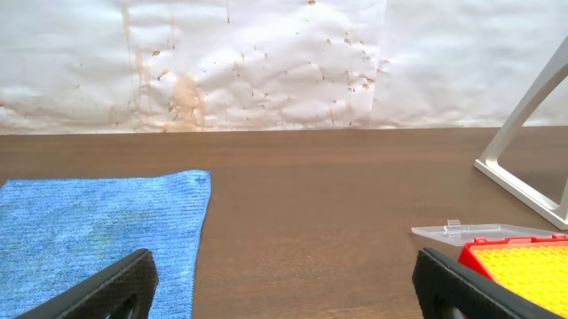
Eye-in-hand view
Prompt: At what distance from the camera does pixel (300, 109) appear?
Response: About 61.3 cm

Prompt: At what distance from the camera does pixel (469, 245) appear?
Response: About 25.9 cm

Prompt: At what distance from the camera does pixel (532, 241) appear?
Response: About 26.7 cm

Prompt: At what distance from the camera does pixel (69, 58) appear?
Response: About 52.9 cm

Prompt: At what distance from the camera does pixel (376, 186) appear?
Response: About 44.5 cm

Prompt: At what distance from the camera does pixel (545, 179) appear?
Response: About 47.2 cm

